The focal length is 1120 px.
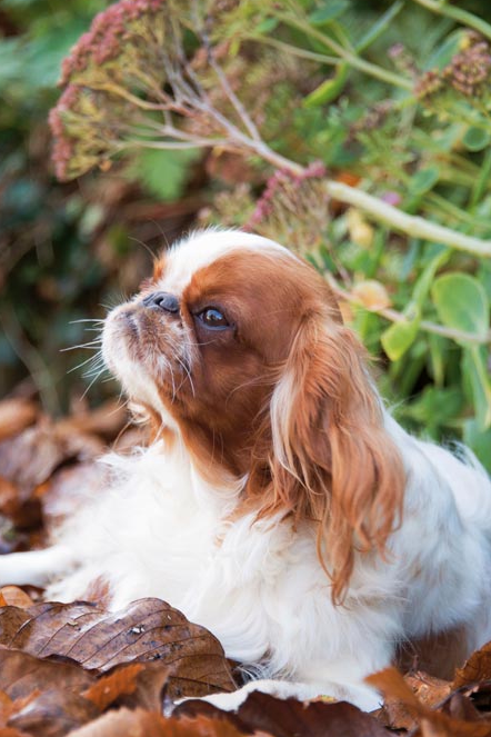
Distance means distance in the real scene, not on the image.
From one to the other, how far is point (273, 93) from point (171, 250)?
1.10m

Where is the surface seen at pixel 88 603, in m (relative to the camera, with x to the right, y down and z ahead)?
(-0.34, 0.51, 2.44)

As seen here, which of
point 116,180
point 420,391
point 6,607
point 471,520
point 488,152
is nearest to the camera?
point 6,607

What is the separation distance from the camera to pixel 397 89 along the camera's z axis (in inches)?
170

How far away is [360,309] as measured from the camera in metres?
3.21

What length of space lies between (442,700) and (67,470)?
2.38 meters

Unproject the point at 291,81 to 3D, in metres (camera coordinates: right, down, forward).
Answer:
(0.15, -0.95, 3.78)

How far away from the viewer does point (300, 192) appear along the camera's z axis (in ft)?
10.7

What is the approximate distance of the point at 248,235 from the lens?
268 centimetres

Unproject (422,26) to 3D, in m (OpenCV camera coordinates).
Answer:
(0.69, -1.33, 4.44)

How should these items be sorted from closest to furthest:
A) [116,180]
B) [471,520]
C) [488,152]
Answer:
[471,520], [488,152], [116,180]

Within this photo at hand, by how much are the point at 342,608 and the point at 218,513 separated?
387 mm

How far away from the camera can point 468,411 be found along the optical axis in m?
3.59

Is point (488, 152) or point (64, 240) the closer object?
point (488, 152)

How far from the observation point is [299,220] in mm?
3295

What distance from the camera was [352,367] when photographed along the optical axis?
99.0 inches

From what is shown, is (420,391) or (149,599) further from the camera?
(420,391)

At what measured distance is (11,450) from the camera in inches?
171

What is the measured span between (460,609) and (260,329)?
0.83 m

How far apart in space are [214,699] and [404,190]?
1983 mm

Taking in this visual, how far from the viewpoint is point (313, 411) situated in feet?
8.04

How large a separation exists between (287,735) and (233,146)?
6.63 ft

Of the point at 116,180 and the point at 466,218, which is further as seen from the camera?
the point at 116,180
